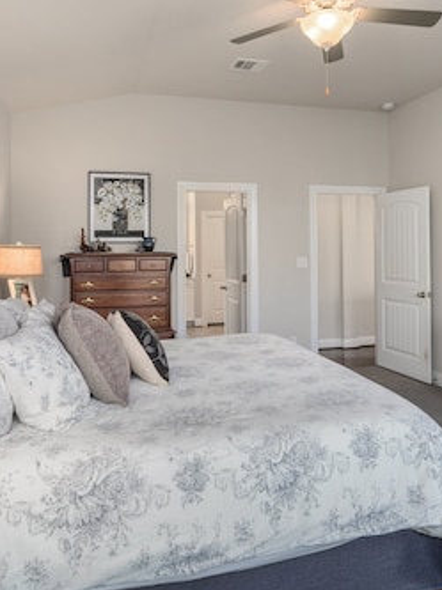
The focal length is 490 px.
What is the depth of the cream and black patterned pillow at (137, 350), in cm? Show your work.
Edge pixels: (125, 310), (160, 386)
Actual size ≈ 39.2 cm
Size in the image = √((160 - 125)² + (386 - 310)²) = 84 px
Distance from the camera = focal length · actual size / size in the image = 490 · 39.2 / 84 = 228.7 cm
